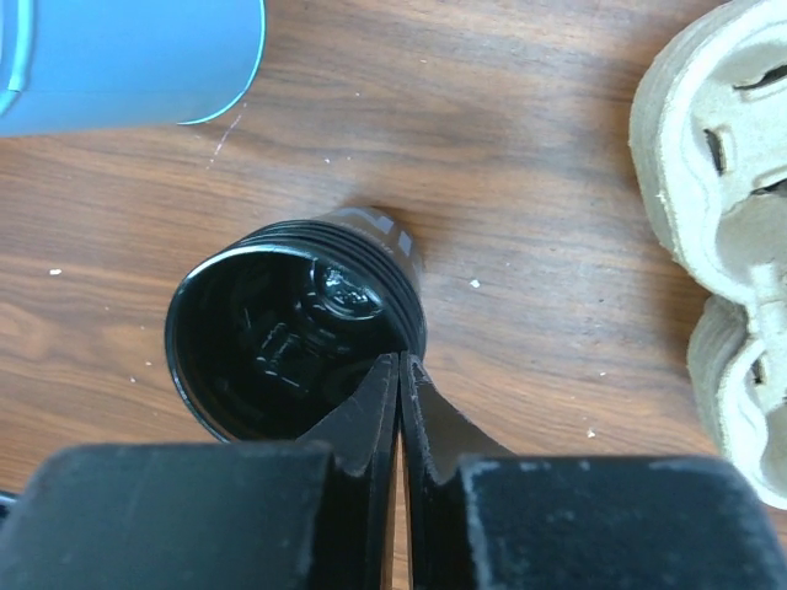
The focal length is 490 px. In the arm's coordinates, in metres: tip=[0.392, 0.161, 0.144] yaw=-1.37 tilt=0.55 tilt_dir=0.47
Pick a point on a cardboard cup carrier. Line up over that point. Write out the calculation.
Cardboard cup carrier: at (726, 246)
Going straight down, the gripper lands at: (408, 336)
Offset right in the image ≈ 0.118 m
Offset up in the image ≈ 0.025 m
Image right, in the arm's axes = (cos(yaw), sin(yaw)) = (cos(-1.37), sin(-1.37)) = (0.199, -0.980)
Image up, in the arm's axes = (-sin(yaw), cos(yaw)) = (0.980, 0.199)
Move = offset right × image right + offset up × image up = 0.118 × (0.199, -0.980) + 0.025 × (0.980, 0.199) = (0.048, -0.111) m
Target = tip + move = (0.392, 0.161) + (0.048, -0.111) = (0.440, 0.050) m
Length of the move = √(0.048² + (-0.111)²) = 0.121 m
Lined up already (within 0.02 m)? 0.121 ≥ 0.02, so no
